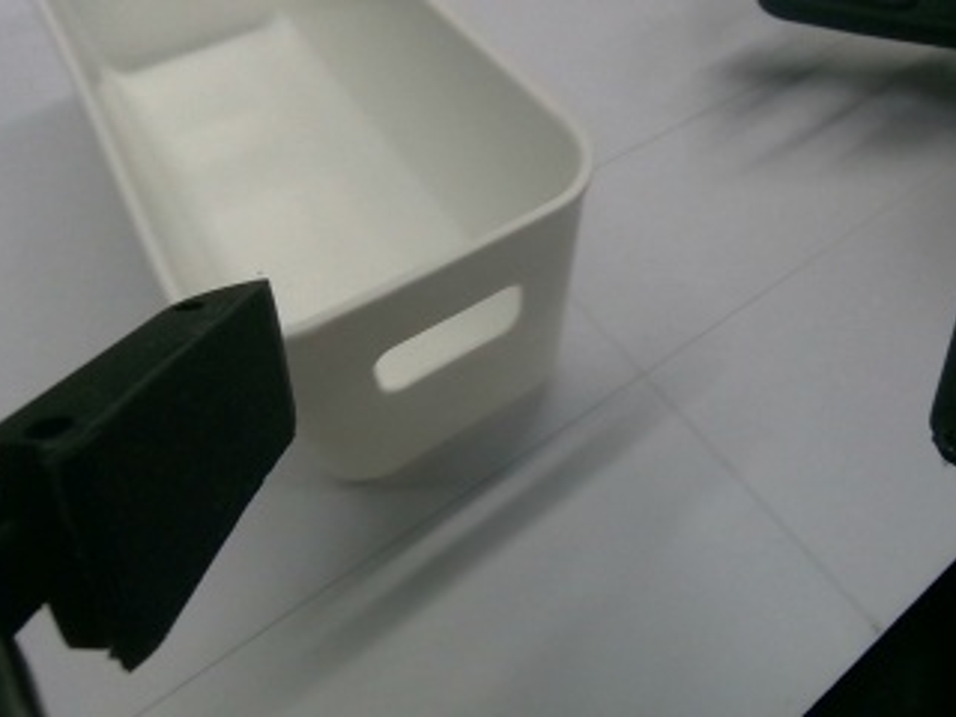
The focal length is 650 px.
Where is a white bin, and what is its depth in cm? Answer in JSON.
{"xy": [345, 162], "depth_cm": 27.9}
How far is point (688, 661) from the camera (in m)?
0.182
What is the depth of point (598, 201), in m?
0.276
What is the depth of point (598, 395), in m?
0.226
